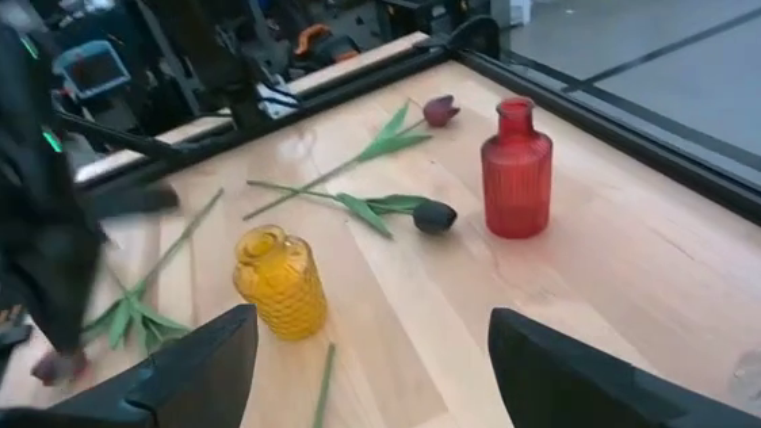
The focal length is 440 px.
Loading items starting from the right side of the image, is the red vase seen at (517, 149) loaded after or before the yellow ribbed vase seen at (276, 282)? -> before
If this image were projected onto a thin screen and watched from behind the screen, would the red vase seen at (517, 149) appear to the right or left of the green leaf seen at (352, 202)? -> left
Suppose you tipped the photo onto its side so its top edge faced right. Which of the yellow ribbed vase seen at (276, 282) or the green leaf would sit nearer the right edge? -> the green leaf
